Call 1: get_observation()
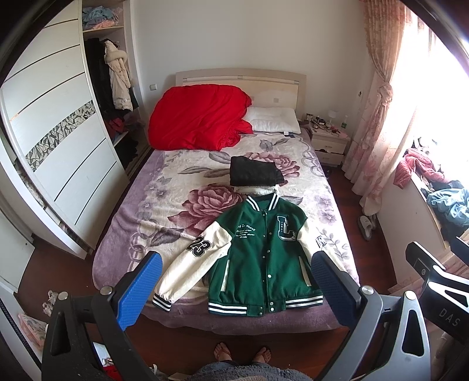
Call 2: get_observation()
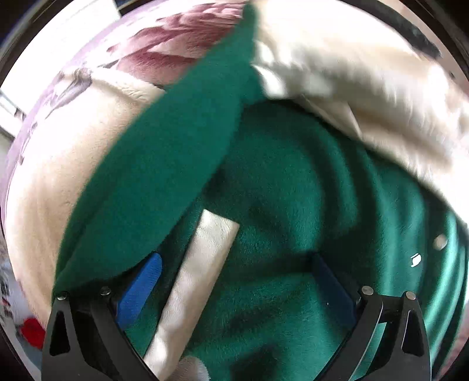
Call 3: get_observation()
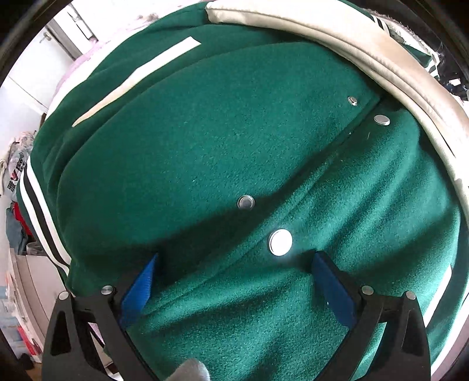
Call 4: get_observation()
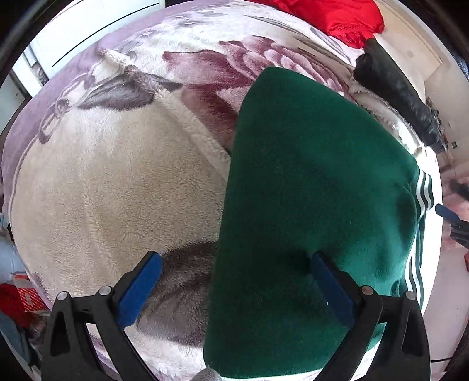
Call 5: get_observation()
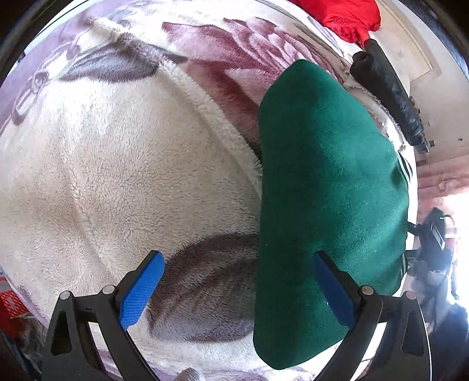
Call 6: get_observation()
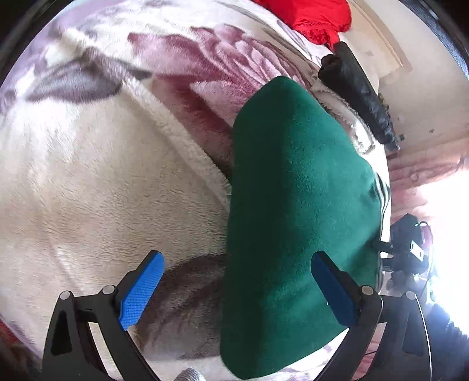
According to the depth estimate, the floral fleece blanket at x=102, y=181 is 0.13m from the camera.
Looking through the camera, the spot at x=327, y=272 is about 0.09m away.
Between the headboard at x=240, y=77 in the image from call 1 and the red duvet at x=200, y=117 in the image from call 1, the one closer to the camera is the red duvet.
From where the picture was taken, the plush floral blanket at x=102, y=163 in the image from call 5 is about 0.14m away.
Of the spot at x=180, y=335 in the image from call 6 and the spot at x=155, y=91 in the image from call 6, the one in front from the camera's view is the spot at x=180, y=335 in the image from call 6.
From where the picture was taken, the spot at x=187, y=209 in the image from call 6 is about 0.17m away.
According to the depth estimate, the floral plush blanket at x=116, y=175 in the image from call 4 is 0.18m from the camera.
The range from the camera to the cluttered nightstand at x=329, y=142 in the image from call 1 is 1.80m.
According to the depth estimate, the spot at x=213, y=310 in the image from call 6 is 0.16m from the camera.
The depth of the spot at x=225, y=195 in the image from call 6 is 0.19m.
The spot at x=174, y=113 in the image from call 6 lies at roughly 0.18m from the camera.
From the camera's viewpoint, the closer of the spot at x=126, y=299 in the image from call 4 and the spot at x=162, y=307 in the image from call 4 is the spot at x=126, y=299 in the image from call 4.
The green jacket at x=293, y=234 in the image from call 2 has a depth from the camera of 0.10m.
